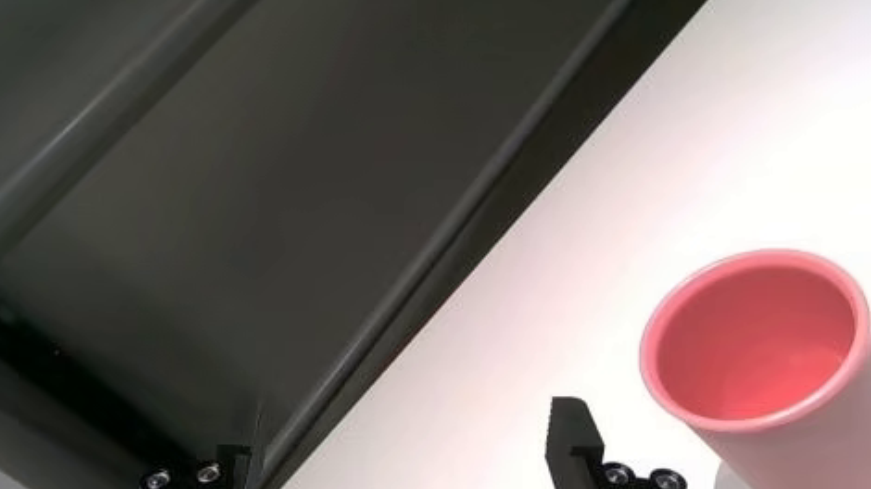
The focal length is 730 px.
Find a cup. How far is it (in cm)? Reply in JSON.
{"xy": [758, 351], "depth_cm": 25.3}
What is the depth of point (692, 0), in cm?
127.0
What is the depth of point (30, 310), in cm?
80.3
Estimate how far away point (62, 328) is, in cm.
81.7
